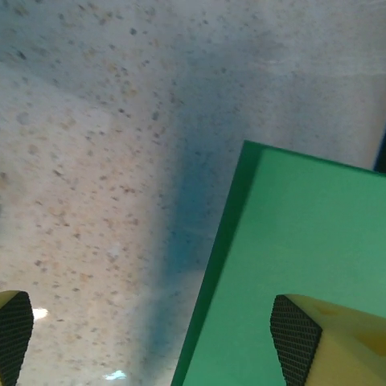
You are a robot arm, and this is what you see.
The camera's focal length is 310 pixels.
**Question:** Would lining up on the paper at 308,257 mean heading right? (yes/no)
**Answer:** Yes.

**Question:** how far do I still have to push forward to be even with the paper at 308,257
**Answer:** 4.1 centimetres.

